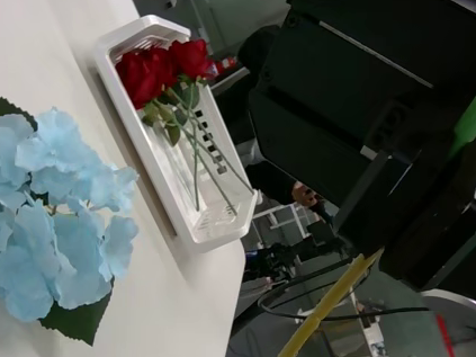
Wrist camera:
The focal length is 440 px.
Let's figure out how wide the red rose seen at column 191, row 59 is.

Approx. 2.1 inches.

Estimate depth: the red rose seen at column 191, row 59.

Approx. 29.6 inches.

